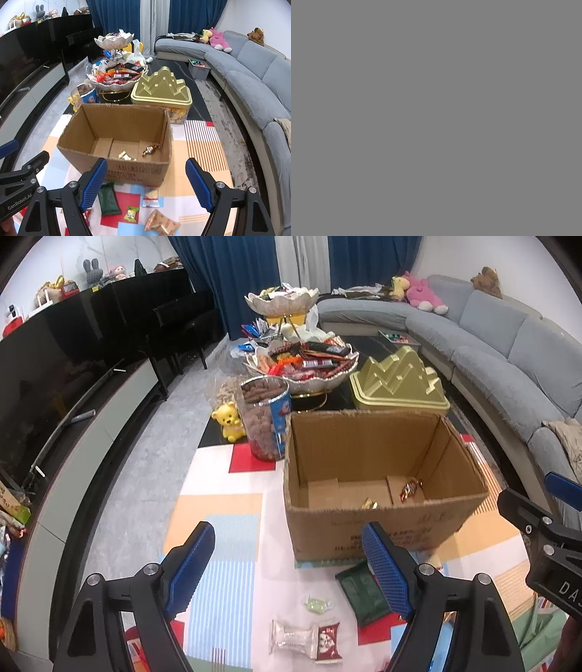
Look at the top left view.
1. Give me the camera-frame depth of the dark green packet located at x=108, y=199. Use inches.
about 10.4 in
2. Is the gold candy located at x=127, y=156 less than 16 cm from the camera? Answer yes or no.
no
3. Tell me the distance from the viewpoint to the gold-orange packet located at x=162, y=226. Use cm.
about 19.4 cm
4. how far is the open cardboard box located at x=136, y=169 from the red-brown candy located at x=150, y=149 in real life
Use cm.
about 14.5 cm
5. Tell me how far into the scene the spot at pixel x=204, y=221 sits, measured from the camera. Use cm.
about 21.7 cm
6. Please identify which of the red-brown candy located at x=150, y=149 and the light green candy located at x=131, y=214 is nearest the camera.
the light green candy
